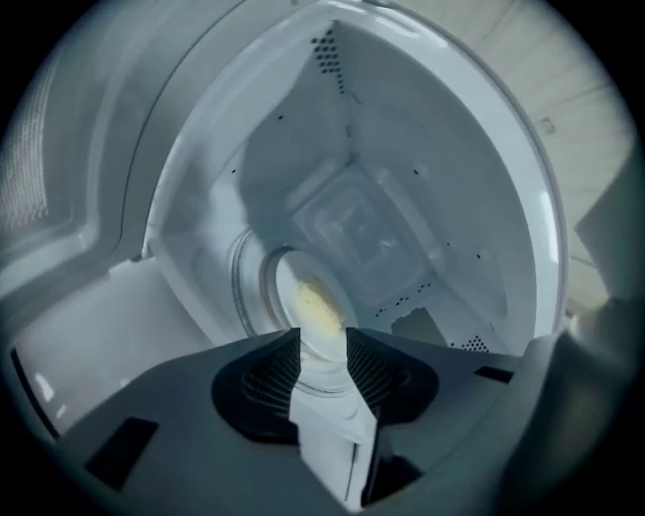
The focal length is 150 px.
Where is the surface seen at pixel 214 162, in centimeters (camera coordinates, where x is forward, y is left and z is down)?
(8.1, 7.5, -6.4)

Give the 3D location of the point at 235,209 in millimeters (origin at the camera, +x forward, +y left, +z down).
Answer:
(142, 91, -49)

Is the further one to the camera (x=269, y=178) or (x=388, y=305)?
(x=388, y=305)

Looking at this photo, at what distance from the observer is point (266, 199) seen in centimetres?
19.4

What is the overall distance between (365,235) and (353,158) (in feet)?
0.480

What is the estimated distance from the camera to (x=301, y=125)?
112 millimetres

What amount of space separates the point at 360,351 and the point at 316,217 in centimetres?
25.9

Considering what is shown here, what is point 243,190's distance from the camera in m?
0.144

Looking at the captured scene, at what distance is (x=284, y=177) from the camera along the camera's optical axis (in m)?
0.187

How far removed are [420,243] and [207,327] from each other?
33.4 cm

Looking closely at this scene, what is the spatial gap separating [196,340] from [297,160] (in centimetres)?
21.1

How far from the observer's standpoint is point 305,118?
0.345 feet

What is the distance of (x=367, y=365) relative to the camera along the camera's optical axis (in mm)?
71

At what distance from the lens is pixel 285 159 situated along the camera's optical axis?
0.496ft

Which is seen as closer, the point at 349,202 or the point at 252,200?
the point at 252,200

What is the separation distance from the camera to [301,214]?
0.969ft

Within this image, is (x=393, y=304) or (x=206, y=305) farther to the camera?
(x=393, y=304)

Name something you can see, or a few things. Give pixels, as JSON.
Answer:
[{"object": "white plate", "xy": [306, 302]}]
